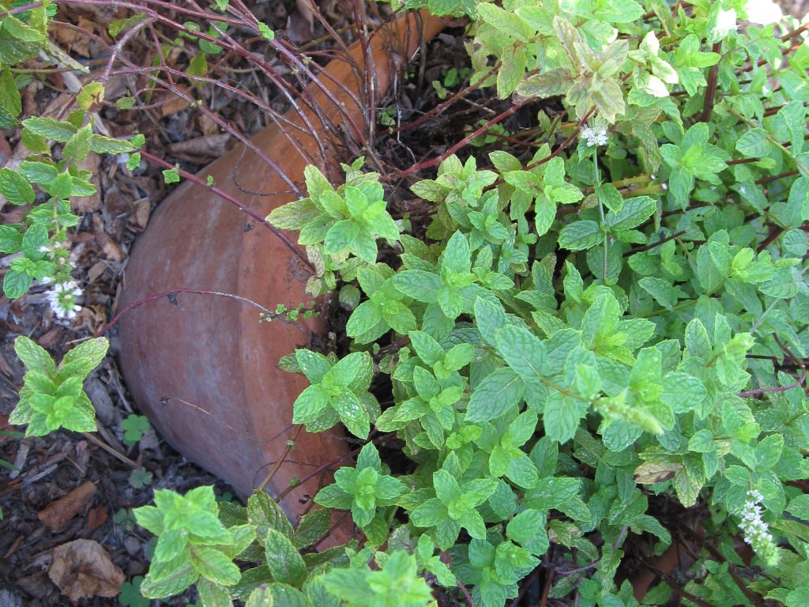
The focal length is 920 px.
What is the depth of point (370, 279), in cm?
60.9
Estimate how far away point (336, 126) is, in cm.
69.6
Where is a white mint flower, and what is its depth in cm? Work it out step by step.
Location: (757, 529)
Opposite edges: (747, 492), (769, 565)
Size in pixels = sqrt((769 - 747)**2 + (565 - 492)**2) = 76 px
Real size ~ 5.1 cm
Distance = focal length * real size / size in pixels = 920 * 5.1 / 76 = 61.7 cm
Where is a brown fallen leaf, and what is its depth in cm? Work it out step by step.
Location: (201, 145)
Opposite edges: (168, 148), (227, 142)
Size in pixels = sqrt((227 - 168)**2 + (148 - 142)**2) = 59 px
Real size ~ 5.6 cm
Distance = focal length * real size / size in pixels = 920 * 5.6 / 59 = 87.3 cm
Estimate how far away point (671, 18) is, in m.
0.691
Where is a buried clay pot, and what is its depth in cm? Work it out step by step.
Location: (248, 261)
Opposite edges: (192, 459), (378, 30)
Size in pixels = sqrt((378 - 192)**2 + (459 - 30)**2) = 468 px
Real size ~ 35.6 cm
Distance = focal length * real size / size in pixels = 920 * 35.6 / 468 = 70.0 cm
